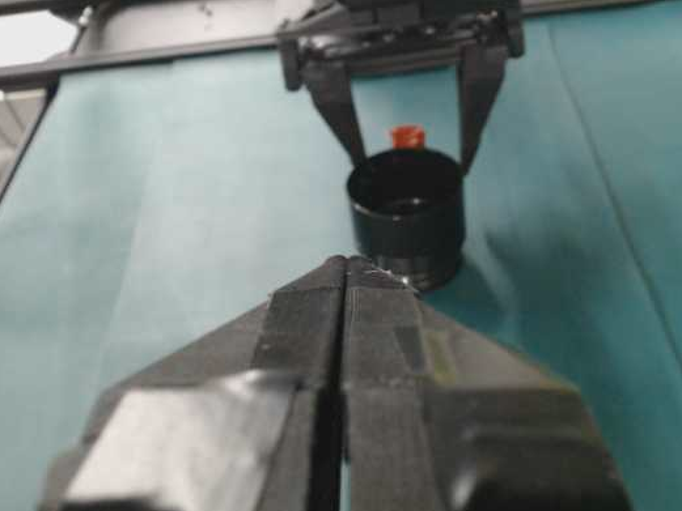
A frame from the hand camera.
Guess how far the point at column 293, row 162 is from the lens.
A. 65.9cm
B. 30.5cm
A
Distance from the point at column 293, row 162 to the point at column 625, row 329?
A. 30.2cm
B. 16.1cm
A
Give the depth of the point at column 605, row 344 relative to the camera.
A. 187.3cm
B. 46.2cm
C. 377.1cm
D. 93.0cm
B
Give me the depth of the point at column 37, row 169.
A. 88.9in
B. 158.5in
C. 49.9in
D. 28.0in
D
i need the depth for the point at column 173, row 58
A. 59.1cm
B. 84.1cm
B
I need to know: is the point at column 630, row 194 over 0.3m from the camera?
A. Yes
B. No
A
